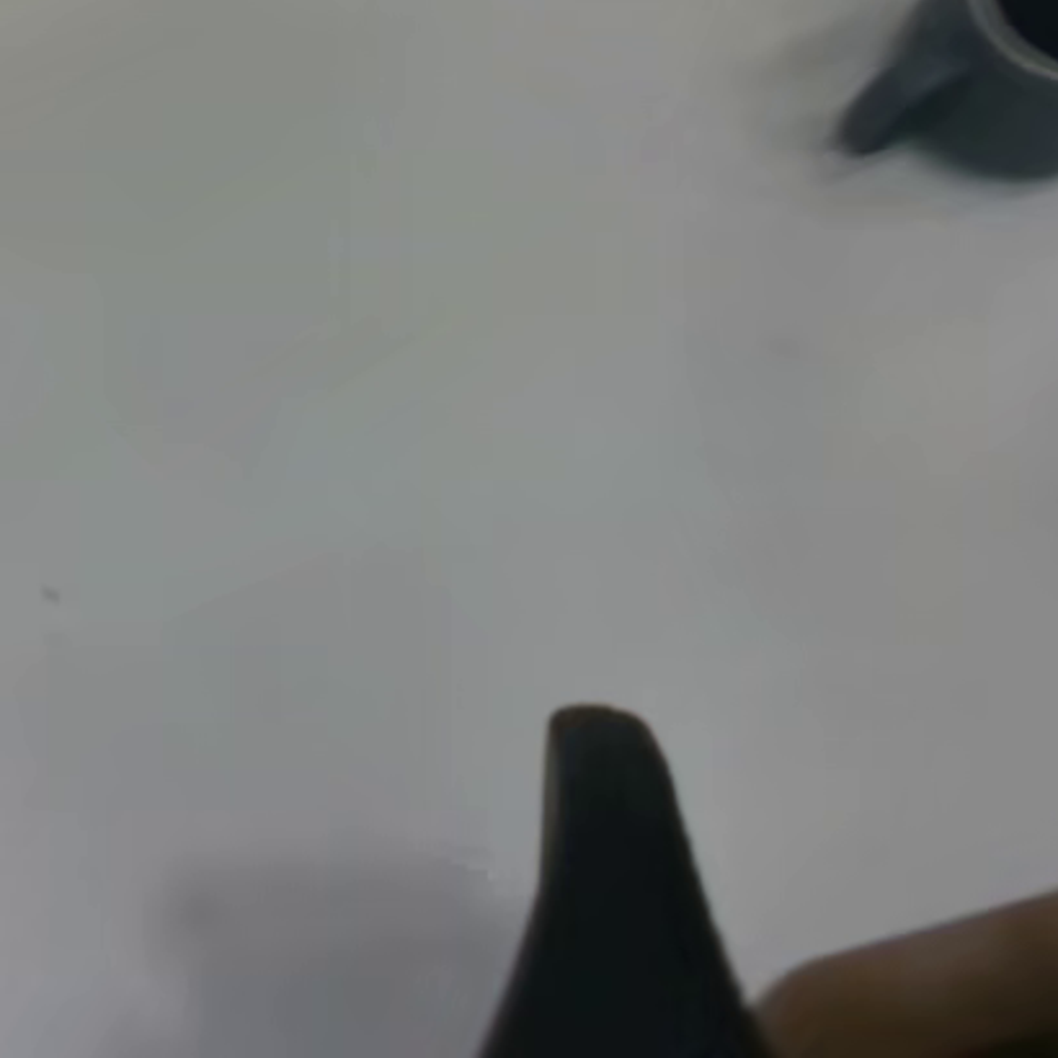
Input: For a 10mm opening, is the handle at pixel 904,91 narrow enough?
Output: No.
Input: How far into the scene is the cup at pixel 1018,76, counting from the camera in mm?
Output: Approximately 553mm.
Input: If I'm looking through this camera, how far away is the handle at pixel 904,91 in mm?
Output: Approximately 595mm.
